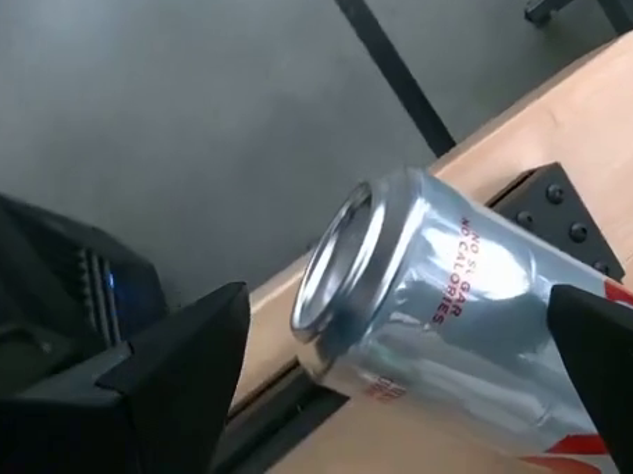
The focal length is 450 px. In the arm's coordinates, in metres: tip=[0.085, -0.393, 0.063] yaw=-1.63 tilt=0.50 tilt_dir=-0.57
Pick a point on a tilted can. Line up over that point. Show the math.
Tilted can: at (450, 314)
Where the gripper would land: (411, 299)
Error right in the image ≈ 0.006 m
Error up in the image ≈ -0.003 m
Image right, in the arm's axes = (cos(yaw), sin(yaw)) = (cos(-1.63), sin(-1.63)) = (-0.059, -0.998)
Image up, in the arm's axes = (-sin(yaw), cos(yaw)) = (0.998, -0.059)
Move = error right · image right + error up · image up = 0.006 · (-0.059, -0.998) + (-0.003) · (0.998, -0.059) = (-0.003, -0.006) m
Goal = tip + move = (0.085, -0.393) + (-0.003, -0.006) = (0.082, -0.399) m
Distance to move = √((-0.003)² + (-0.006)²) = 0.007 m
Lined up already (within 0.02 m)? 0.007 < 0.02, so yes
